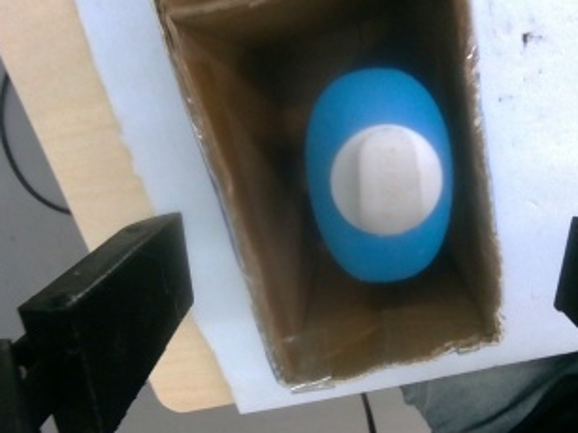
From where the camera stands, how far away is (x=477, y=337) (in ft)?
0.515

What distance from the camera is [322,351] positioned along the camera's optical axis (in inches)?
7.31

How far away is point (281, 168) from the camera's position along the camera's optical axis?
0.818 ft

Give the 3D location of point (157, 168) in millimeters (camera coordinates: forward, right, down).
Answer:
(337, -104, -38)

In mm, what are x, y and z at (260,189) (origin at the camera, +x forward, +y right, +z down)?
(195, -13, -13)

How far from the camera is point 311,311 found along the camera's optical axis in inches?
8.60

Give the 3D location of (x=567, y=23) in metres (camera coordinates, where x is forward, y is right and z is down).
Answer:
(0.256, 0.188, -0.131)

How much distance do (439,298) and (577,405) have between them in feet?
1.103

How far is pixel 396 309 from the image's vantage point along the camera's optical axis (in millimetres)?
193

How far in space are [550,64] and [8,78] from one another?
1.184 m

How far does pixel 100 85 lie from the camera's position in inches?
13.12

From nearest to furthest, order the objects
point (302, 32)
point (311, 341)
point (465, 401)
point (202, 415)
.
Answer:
1. point (311, 341)
2. point (302, 32)
3. point (465, 401)
4. point (202, 415)

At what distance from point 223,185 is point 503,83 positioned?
0.741 ft

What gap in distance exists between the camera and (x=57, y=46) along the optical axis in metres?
0.330

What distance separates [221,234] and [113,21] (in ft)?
0.577

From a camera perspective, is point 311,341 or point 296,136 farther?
point 296,136

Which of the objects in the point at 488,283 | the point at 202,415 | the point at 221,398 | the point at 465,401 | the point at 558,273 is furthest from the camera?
the point at 202,415

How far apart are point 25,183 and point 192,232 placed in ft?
3.209

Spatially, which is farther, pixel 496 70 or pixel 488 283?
pixel 496 70

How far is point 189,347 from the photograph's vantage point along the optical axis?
37.7 centimetres

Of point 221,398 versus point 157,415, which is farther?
point 157,415

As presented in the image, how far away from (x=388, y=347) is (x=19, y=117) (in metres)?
1.186

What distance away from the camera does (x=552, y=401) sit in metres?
0.401
